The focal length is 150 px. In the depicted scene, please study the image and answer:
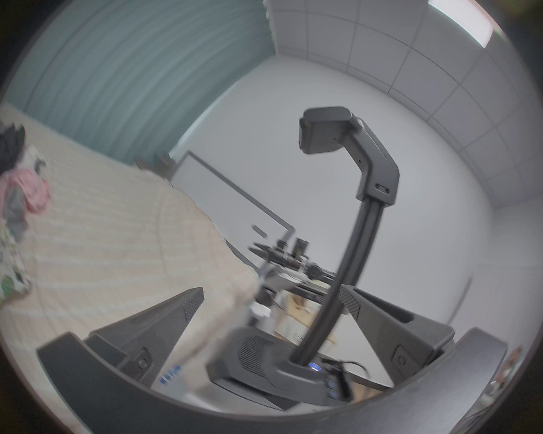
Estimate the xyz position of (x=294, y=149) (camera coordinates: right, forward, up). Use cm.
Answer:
(21.1, 124.9, 60.8)

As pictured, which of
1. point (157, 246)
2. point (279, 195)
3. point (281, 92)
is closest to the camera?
point (157, 246)

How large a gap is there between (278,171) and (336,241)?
2.496 ft

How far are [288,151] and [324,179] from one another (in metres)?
0.410

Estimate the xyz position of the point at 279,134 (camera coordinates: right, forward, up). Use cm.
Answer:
(8.1, 130.1, 79.1)

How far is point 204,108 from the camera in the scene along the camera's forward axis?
1496 millimetres

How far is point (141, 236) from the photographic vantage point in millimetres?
506

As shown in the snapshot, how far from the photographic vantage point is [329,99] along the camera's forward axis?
1280mm

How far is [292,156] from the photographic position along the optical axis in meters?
1.244

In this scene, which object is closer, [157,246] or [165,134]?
[157,246]

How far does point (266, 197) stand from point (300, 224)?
1.167 ft

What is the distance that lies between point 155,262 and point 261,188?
961mm

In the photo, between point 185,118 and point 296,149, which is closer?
point 296,149

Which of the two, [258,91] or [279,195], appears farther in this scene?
[258,91]

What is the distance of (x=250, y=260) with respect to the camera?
1135 mm

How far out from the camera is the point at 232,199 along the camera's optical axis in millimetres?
1268

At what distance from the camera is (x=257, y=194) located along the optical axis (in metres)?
1.243

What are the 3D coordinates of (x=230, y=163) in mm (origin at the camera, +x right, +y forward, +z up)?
(-389, 1343, 515)

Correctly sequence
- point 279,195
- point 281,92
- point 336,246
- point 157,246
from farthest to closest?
point 281,92 → point 279,195 → point 336,246 → point 157,246

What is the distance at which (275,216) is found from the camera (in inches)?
46.52

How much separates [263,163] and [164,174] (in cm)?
116.1

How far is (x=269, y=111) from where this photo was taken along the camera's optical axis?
53.78 inches

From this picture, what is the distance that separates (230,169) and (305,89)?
1299mm
